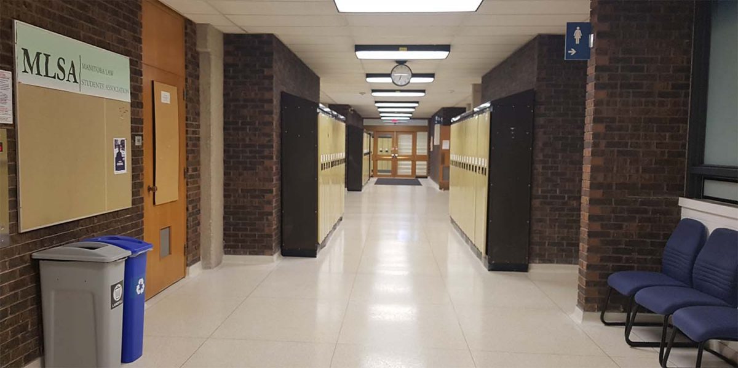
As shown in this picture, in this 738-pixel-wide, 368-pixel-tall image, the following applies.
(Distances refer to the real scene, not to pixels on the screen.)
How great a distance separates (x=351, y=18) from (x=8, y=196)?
346 centimetres

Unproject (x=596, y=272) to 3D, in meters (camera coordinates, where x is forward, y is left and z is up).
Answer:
(4.08, -1.90, -0.74)

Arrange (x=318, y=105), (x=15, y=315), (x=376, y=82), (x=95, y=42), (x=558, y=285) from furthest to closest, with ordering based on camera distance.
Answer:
(x=376, y=82) → (x=318, y=105) → (x=558, y=285) → (x=95, y=42) → (x=15, y=315)

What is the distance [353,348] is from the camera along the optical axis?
138 inches

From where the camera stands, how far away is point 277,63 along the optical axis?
604 centimetres

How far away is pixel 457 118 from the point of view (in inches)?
340

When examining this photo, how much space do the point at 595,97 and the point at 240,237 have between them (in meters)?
4.21

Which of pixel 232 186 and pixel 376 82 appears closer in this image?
pixel 232 186

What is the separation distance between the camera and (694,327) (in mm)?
2846

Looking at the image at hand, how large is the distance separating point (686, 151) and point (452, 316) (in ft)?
7.67

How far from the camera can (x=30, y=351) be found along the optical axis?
3016 millimetres

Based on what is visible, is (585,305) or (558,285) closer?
(585,305)

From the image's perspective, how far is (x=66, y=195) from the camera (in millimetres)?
3215

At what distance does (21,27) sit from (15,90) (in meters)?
0.37

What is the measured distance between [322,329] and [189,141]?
2650 millimetres

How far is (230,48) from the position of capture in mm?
5836

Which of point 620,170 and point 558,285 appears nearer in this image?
point 620,170

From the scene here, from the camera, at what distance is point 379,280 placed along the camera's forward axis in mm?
5301

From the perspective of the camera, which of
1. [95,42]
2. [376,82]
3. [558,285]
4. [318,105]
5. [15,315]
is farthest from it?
[376,82]

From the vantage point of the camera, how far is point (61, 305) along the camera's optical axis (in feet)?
9.91

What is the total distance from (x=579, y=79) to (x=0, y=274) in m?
5.57

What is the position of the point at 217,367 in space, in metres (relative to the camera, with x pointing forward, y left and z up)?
(3.17, 0.98, -1.19)

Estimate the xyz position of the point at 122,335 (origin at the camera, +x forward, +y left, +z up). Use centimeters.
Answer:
(321, 161, -99)
